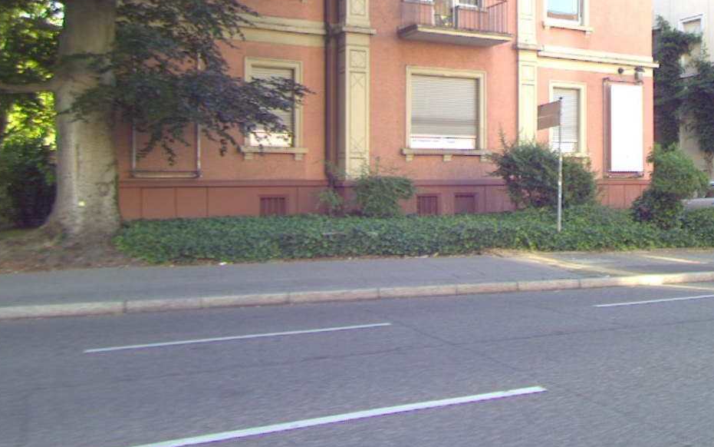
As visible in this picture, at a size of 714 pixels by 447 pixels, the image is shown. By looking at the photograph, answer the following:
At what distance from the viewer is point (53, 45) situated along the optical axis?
13.7m

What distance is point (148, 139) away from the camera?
1772cm

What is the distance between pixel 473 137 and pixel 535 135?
289 centimetres

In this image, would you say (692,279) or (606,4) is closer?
(692,279)

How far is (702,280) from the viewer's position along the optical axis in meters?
10.6

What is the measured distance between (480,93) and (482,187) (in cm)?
245

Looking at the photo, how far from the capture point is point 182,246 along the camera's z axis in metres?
13.7

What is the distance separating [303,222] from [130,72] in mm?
3811

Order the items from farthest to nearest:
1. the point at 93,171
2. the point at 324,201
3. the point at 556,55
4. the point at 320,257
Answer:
the point at 556,55 > the point at 324,201 > the point at 93,171 > the point at 320,257

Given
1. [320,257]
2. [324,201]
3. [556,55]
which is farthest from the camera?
[556,55]

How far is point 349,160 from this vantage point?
1859 cm

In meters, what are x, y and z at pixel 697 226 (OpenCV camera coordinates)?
(7.33, 0.10, 15.44)

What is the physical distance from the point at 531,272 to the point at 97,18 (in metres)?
8.50

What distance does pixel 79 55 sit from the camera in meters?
13.7

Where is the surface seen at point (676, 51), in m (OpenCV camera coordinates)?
(12.85, -6.61, 28.51)

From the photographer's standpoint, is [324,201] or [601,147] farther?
[601,147]

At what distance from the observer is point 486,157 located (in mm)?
20163

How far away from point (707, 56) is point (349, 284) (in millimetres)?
22229

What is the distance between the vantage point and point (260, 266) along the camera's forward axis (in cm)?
1190

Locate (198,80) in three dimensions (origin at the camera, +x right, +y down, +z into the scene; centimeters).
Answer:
(-266, -236, 1336)

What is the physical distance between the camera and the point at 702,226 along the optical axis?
15.4 m

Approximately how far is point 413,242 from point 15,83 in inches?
305

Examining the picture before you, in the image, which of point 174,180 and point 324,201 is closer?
point 174,180
